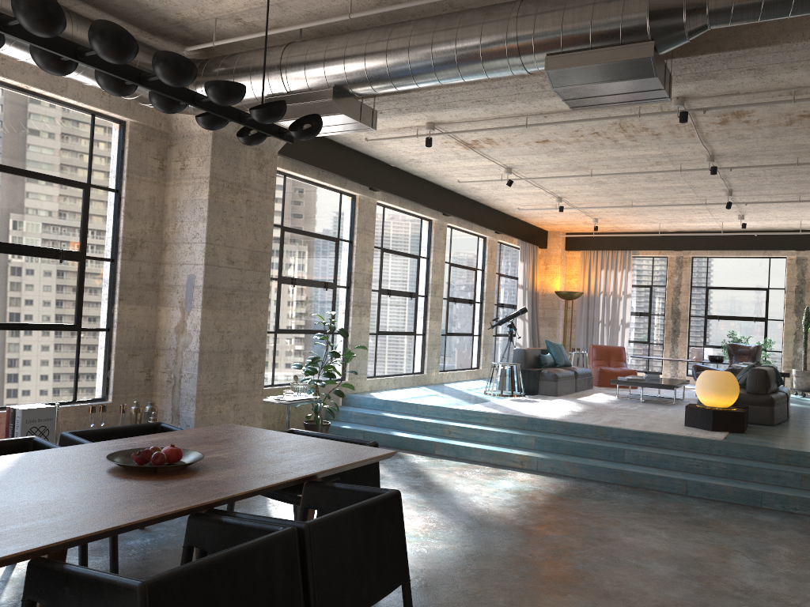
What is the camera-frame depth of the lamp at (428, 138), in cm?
769.7
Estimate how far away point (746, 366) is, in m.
10.612
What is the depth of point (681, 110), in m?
6.346
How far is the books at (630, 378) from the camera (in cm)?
1075.7
